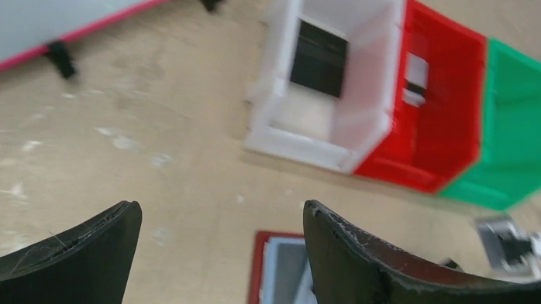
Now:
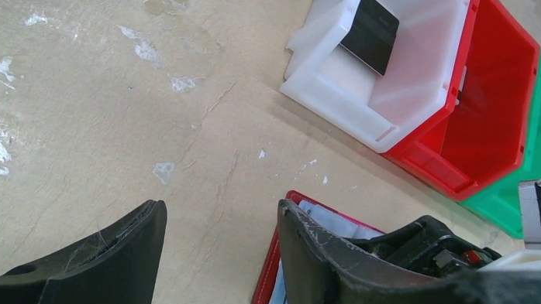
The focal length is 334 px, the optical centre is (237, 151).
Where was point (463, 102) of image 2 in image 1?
[428, 98]
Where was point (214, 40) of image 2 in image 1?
[179, 114]
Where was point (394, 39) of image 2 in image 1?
[345, 61]
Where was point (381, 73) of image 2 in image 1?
[338, 97]
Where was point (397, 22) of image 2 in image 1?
[345, 42]
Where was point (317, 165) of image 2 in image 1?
[293, 194]
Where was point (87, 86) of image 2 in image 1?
[83, 185]
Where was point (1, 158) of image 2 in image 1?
hidden
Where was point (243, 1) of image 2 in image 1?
[198, 71]
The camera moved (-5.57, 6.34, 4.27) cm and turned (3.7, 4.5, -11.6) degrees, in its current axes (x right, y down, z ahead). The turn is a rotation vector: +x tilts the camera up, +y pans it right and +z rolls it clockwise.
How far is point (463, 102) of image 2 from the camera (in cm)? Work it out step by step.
Same point in image 1: (428, 98)
Lens distortion: small
Corrected for the turn = (428, 98) rotated by (-3.7, -4.5, 11.6) degrees = (398, 156)
Disparity in x = 398 - 463 = -65 px
Pixels from centre = 398 - 237 = 161 px
Depth = (focal length * move right - pixels from centre * move ahead) / disparity = (334 * (-5.57) - 161 * 4.27) / (-65) = (-1860.38 - 687.47) / (-65) = -2547.85 / (-65) = 39.2 cm
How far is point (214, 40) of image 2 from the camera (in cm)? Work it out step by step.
Same point in image 1: (179, 114)
Lens distortion: small
Corrected for the turn = (179, 114) rotated by (-3.7, -4.5, 11.6) degrees = (159, 122)
Disparity in y = 122 - 40 = 82 px
Pixels from centre = 122 - 151 = -29 px
Depth = (focal length * move down - pixels from centre * move ahead) / disparity = (334 * 6.34 - (-29) * 4.27) / 82 = (2117.56 - (-123.83)) / 82 = 2241.39 / 82 = 27.3 cm
